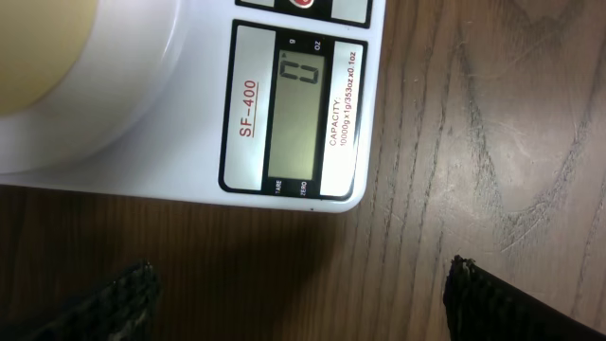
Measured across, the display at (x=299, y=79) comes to 1.9 centimetres.
